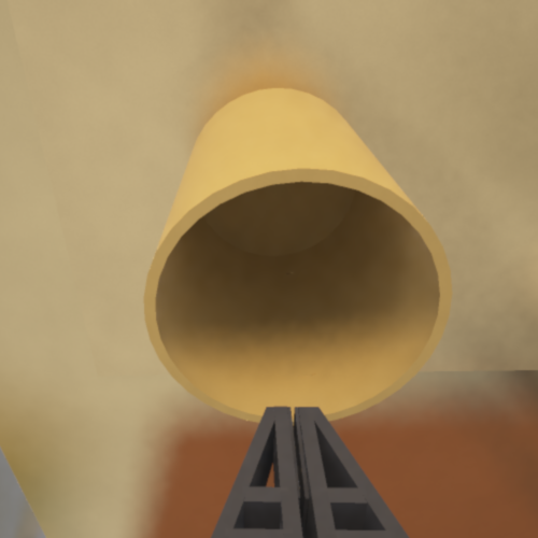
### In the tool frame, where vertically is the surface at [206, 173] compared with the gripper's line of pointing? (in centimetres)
Up 4.6 cm

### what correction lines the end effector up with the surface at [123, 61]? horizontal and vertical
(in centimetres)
Left 6.2 cm / up 6.6 cm

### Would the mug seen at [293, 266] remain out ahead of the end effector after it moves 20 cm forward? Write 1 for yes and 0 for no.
0

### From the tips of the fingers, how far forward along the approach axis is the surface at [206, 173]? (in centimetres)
4.5 cm

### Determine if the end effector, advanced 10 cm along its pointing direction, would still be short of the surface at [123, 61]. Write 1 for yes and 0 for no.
1

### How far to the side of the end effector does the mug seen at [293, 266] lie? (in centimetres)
Right 1.1 cm

